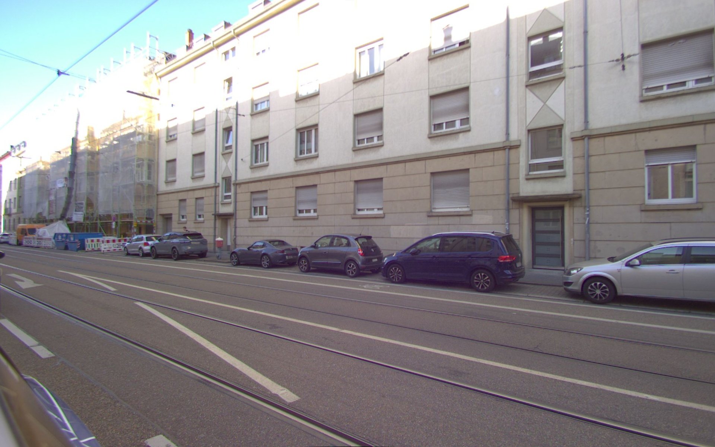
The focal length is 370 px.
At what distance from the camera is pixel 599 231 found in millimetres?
11949

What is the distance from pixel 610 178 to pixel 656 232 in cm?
199

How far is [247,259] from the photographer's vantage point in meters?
17.3

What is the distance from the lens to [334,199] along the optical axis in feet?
62.1

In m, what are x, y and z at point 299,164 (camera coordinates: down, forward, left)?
(-3.10, 20.68, 2.91)

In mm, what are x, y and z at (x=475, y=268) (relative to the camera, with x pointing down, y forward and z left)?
(1252, 10419, -3461)

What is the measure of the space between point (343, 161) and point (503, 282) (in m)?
10.8

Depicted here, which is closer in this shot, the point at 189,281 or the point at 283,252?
the point at 189,281

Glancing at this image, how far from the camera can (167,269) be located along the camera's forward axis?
15.7 metres

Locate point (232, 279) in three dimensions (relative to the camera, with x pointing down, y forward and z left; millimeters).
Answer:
(1815, 12020, 3867)

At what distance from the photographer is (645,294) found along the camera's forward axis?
26.8 feet

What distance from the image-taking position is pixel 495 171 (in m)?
14.0

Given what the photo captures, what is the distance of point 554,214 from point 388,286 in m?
6.76

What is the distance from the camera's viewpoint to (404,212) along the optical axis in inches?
646

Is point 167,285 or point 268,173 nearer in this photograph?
point 167,285

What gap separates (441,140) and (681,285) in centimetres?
944

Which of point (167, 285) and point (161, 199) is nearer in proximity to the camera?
point (167, 285)

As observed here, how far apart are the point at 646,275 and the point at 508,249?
2.97m

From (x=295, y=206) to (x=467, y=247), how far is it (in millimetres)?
12238

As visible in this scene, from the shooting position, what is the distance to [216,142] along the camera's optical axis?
25868 millimetres

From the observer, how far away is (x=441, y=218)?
15.3 m

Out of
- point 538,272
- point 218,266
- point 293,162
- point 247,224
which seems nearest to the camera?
point 538,272

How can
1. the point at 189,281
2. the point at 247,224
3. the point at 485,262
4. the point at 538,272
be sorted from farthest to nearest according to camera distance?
the point at 247,224 > the point at 538,272 > the point at 189,281 > the point at 485,262
